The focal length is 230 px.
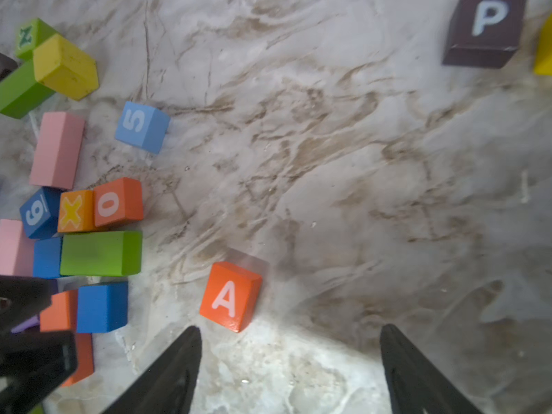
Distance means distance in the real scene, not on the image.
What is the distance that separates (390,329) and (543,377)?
3.44 inches

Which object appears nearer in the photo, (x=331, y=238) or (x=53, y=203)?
(x=331, y=238)

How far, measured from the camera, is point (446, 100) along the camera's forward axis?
0.416 ft

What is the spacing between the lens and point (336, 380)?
5.08 inches

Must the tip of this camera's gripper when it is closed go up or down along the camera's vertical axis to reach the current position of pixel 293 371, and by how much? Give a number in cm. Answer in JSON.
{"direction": "down", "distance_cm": 4.0}

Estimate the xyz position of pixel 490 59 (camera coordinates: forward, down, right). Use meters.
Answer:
(0.116, -0.074, 0.115)

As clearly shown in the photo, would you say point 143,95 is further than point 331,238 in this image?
Yes

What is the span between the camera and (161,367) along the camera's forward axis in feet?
0.244

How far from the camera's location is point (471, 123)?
12.1 centimetres

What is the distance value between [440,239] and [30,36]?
36.9cm

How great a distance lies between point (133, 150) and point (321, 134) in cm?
15.3

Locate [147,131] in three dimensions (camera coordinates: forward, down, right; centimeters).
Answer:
(17.6, -5.1, -9.2)

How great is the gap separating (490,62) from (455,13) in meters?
0.031

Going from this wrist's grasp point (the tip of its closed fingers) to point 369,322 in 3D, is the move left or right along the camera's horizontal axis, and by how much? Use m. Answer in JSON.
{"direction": "right", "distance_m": 0.045}

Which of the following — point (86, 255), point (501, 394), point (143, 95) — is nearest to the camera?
point (501, 394)

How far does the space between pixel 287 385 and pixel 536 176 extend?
17.0cm

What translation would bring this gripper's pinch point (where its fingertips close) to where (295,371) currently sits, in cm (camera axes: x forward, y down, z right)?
(4.2, 4.0, 0.5)

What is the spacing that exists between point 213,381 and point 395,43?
0.230 m

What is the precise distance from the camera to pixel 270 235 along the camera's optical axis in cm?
15.2

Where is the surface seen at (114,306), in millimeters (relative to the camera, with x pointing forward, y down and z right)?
(171, 65, -112)

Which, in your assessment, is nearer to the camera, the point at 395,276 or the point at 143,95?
the point at 395,276

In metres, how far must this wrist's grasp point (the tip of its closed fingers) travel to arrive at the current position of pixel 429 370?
0.048

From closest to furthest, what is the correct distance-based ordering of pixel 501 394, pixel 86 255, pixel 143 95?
1. pixel 501 394
2. pixel 86 255
3. pixel 143 95

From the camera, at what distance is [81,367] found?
0.177 meters

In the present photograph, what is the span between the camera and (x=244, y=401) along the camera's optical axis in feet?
0.474

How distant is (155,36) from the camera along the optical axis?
0.205m

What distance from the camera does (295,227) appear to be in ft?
0.481
